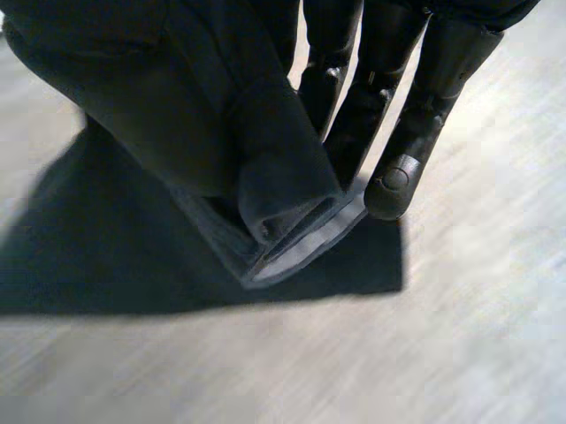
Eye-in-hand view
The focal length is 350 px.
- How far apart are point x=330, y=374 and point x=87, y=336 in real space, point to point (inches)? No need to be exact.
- 14 inches.
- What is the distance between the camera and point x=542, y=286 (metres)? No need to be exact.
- 0.57 metres.
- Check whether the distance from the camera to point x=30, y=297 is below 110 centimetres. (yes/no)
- Yes.
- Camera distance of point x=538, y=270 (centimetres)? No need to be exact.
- 58 centimetres.
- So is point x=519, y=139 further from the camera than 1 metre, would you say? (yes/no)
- No.
